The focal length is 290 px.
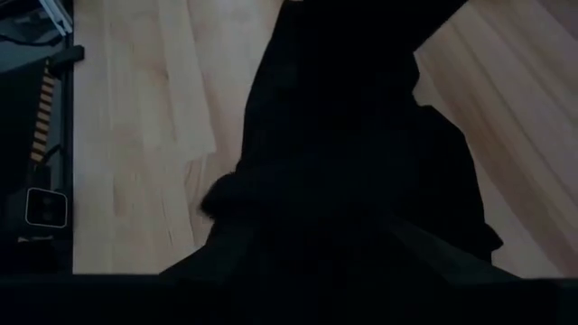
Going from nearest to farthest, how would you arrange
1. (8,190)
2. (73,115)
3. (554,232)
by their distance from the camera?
(554,232) < (8,190) < (73,115)

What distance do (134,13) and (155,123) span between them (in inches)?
8.55

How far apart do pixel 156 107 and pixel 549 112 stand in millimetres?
438

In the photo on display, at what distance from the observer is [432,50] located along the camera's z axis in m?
0.33

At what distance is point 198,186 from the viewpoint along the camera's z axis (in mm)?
330

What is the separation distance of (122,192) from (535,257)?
421mm

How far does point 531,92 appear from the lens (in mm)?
289

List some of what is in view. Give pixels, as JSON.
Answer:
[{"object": "black garment", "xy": [334, 181]}]

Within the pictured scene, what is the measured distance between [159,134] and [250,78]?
5.30 inches

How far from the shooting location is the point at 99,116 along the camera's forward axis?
39.8 centimetres

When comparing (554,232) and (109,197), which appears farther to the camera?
(109,197)

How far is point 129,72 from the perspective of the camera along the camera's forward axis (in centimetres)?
41.6

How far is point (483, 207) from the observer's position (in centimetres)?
26.3

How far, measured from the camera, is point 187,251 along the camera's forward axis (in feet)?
1.00

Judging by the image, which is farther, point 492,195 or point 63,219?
point 63,219

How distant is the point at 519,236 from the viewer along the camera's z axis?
9.85 inches

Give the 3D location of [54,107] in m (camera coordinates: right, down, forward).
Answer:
(-0.341, -0.081, 0.420)

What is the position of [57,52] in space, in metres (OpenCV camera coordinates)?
(-0.363, -0.173, 0.452)
